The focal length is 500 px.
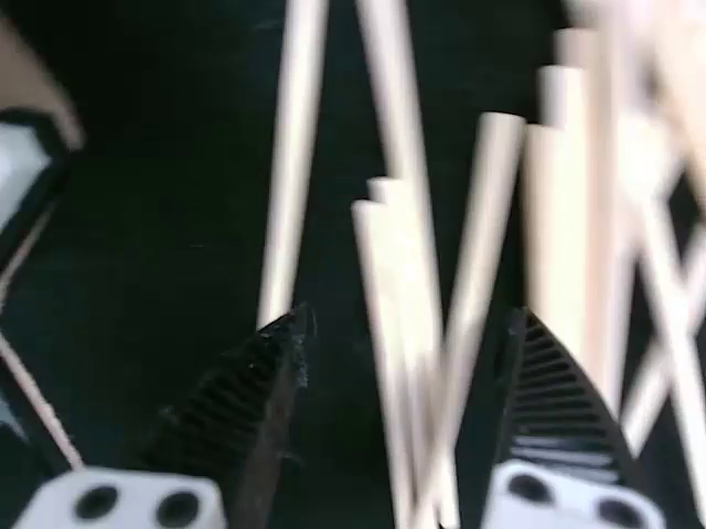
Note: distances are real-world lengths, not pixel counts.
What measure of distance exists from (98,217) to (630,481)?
13.4 centimetres

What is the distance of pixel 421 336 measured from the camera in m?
0.148

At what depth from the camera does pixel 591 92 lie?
12.6 cm

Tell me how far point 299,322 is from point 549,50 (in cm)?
9.1

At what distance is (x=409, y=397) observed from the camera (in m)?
0.154

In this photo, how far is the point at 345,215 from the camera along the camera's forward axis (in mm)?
137

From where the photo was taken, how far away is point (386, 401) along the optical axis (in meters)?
0.155

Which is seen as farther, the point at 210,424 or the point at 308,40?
the point at 308,40

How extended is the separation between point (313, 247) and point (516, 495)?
3.25 inches

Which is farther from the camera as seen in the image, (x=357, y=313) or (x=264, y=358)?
(x=357, y=313)

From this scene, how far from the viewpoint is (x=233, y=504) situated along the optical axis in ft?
0.256

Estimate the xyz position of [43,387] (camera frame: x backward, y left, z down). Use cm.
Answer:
(-15.3, 9.2, 4.0)

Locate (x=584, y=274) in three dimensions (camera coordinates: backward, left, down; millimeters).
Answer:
(-140, -66, 5)

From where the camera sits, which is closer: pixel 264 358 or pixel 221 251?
pixel 264 358

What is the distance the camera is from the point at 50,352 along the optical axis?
150mm

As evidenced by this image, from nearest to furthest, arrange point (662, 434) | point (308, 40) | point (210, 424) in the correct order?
point (210, 424), point (308, 40), point (662, 434)

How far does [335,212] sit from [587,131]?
68 millimetres

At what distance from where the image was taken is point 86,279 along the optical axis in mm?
143

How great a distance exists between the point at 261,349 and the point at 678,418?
5.28 inches

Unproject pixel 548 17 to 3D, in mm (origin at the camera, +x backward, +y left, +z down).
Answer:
(-122, -49, -58)

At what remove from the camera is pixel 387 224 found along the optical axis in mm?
137

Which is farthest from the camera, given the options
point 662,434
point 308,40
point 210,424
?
point 662,434

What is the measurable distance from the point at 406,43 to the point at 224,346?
0.098 metres
